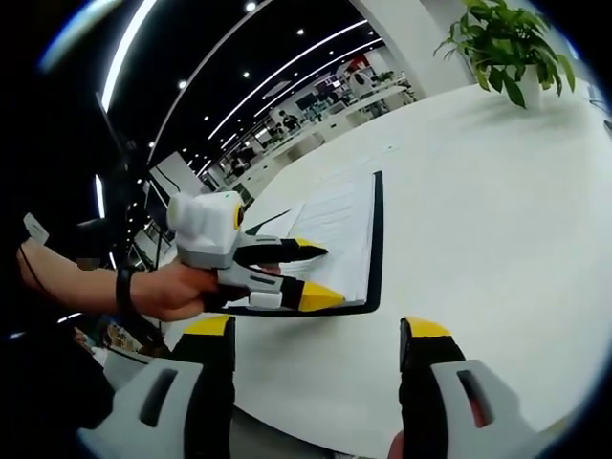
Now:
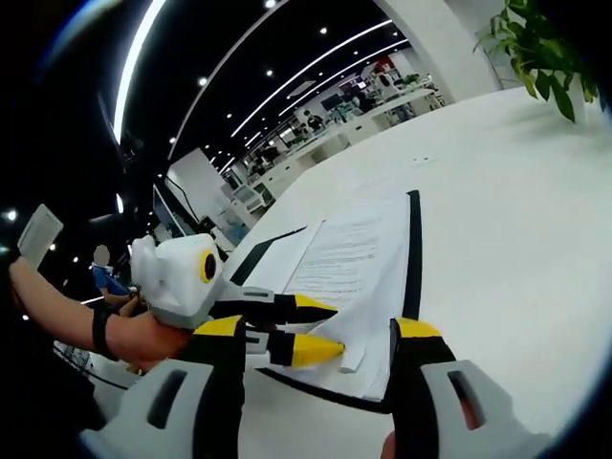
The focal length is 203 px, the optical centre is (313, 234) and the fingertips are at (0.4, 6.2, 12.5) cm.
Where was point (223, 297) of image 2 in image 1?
[242, 244]
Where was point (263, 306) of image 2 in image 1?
[273, 247]
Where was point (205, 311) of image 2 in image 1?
[232, 253]
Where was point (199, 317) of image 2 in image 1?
[229, 258]
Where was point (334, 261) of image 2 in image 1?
[316, 226]
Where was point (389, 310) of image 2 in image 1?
[361, 264]
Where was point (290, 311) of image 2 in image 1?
[294, 251]
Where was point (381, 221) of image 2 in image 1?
[352, 195]
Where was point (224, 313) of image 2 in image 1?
[241, 259]
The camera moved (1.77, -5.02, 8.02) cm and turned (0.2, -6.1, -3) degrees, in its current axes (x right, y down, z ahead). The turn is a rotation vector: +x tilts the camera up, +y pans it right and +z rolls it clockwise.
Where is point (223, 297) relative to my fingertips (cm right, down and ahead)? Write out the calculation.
In image 1: (242, 244)
Lens distortion: too large to triangulate
Depth by eye ≈ 18.1 cm
Right of the camera ≈ -9.0 cm
Down from the camera ≈ 6.4 cm
From the fingertips = (right, down, depth) - fingertips = (-9.0, 6.4, 18.1) - (0.4, 6.2, 12.5) = (-9.4, 0.2, 5.6) cm
Would the fingertips close on that exact spot? no
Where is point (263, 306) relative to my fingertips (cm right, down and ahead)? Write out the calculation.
In image 1: (273, 247)
Lens distortion: too large to triangulate
Depth by eye ≈ 19.5 cm
Right of the camera ≈ -5.2 cm
Down from the camera ≈ 7.5 cm
From the fingertips = (right, down, depth) - fingertips = (-5.2, 7.5, 19.5) - (0.4, 6.2, 12.5) = (-5.6, 1.3, 7.0) cm
Would the fingertips close on that exact spot? no
